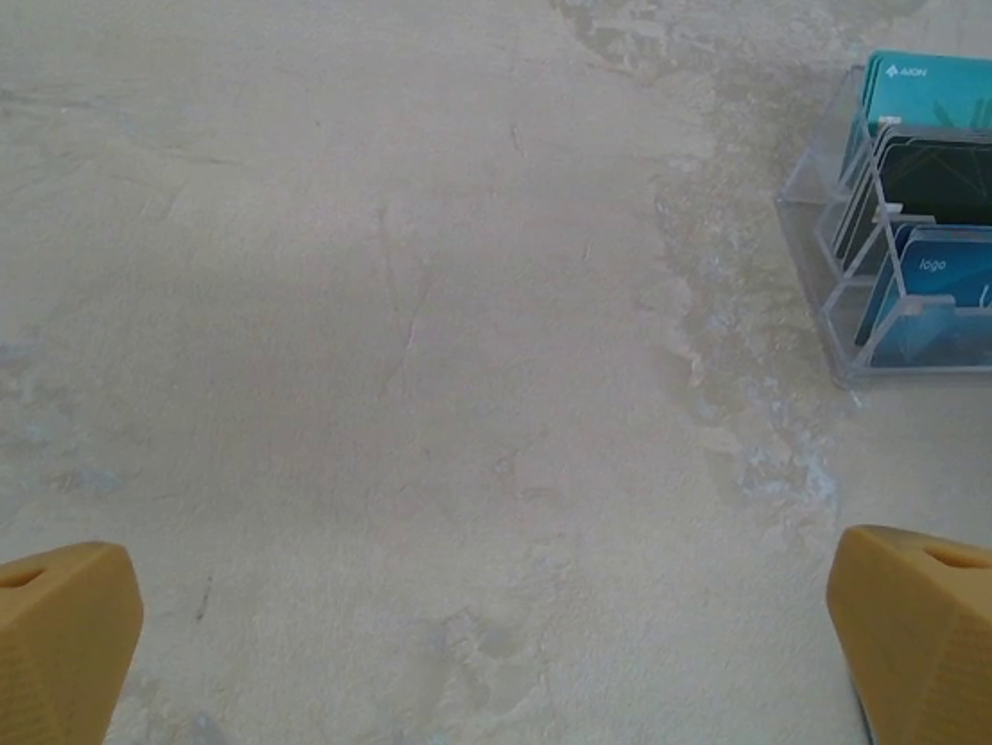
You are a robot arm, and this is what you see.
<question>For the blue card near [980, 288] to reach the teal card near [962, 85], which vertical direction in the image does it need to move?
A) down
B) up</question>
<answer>B</answer>
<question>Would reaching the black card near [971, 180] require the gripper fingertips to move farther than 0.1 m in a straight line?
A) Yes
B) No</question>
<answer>A</answer>
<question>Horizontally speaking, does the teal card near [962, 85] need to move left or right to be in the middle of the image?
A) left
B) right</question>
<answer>A</answer>
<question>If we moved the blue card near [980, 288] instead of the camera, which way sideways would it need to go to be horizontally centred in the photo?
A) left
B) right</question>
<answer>A</answer>
